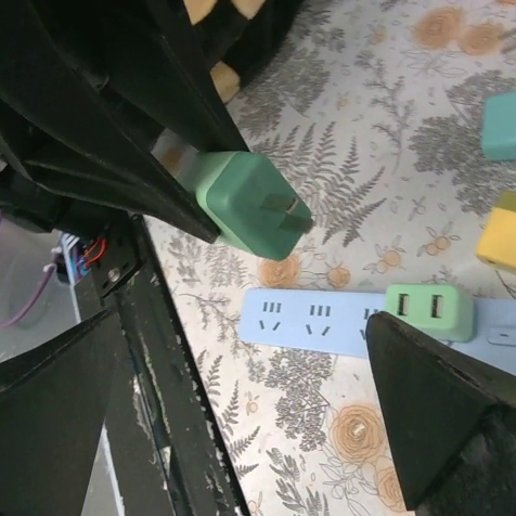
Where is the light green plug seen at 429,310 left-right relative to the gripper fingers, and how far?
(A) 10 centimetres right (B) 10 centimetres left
A
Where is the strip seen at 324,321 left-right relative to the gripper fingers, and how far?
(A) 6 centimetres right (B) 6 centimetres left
A
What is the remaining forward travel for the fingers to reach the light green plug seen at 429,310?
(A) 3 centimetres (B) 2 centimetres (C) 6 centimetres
C
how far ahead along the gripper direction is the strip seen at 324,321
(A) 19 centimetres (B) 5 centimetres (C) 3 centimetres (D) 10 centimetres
D
